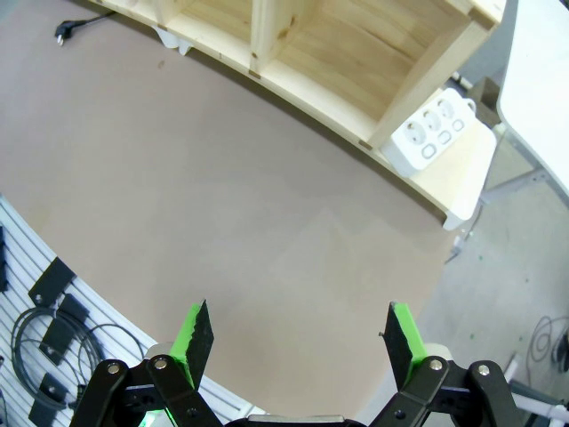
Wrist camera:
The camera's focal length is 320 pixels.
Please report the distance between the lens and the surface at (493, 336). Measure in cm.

145

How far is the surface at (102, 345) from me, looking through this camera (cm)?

53

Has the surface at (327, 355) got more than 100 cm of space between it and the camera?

no

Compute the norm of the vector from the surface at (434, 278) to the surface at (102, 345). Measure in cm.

63

